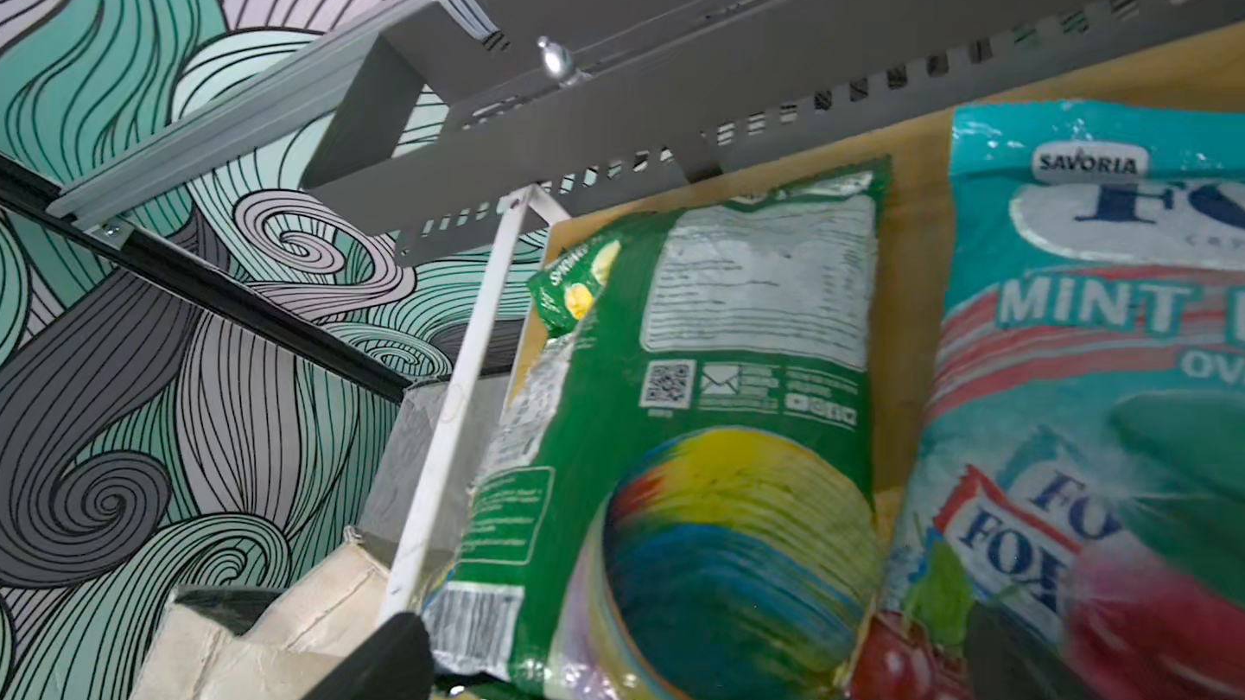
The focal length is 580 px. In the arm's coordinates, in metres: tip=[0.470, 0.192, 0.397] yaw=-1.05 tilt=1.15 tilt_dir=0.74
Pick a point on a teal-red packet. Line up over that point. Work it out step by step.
Teal-red packet: pixel (1229, 339)
Spot straight below the gripper: (717, 655)
Gap right in the picture ≈ 0.092 m
Gap up in the picture ≈ 0.038 m
Picture right, in the arm's axes = (cos(yaw), sin(yaw)) = (cos(-1.05), sin(-1.05)) = (0.498, -0.867)
Picture up, in the arm's axes = (-sin(yaw), cos(yaw)) = (0.867, 0.498)
Move = gap right × picture right + gap up × picture up = 0.092 × (0.498, -0.867) + 0.038 × (0.867, 0.498) = (0.079, -0.061) m
Goal = tip + move = (0.470, 0.192) + (0.079, -0.061) = (0.549, 0.131) m
Distance to move = √(0.079² + (-0.061)²) = 0.100 m
Lined up to begin with (within 0.02 m)? 0.100 ≥ 0.02, so no
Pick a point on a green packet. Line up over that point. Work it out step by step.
Green packet: pixel (718, 429)
Spot straight below the gripper: (717, 655)
Gap right in the picture ≈ 0.001 m
Gap up in the picture ≈ 0.041 m
Picture right, in the arm's axes = (cos(yaw), sin(yaw)) = (cos(-1.05), sin(-1.05)) = (0.498, -0.867)
Picture up, in the arm's axes = (-sin(yaw), cos(yaw)) = (0.867, 0.498)
Move = gap right × picture right + gap up × picture up = 0.001 × (0.498, -0.867) + 0.041 × (0.867, 0.498) = (0.036, 0.020) m
Goal = tip + move = (0.470, 0.192) + (0.036, 0.020) = (0.506, 0.212) m
Distance to move = √(0.036² + 0.020²) = 0.041 m
Lined up to begin with (within 0.02 m)? 0.041 ≥ 0.02, so no
